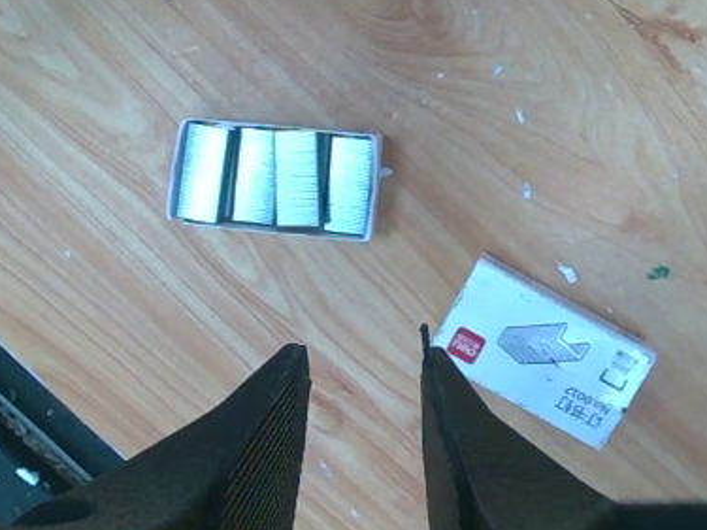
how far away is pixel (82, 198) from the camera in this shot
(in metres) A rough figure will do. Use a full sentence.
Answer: Pixel (82, 198) appears at a camera distance of 0.25 m.
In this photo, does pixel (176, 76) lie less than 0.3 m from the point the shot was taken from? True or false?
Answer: True
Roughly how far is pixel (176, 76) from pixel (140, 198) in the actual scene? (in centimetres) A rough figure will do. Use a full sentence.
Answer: The distance from pixel (176, 76) to pixel (140, 198) is 4 cm.
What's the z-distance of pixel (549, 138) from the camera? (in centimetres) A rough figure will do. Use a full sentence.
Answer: From the viewpoint of this photo, pixel (549, 138) is 22 cm away.
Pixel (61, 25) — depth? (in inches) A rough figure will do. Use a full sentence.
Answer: Pixel (61, 25) appears at a camera distance of 10 in.
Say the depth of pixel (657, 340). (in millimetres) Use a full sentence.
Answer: Relative to the camera, pixel (657, 340) sits at a depth of 228 mm.
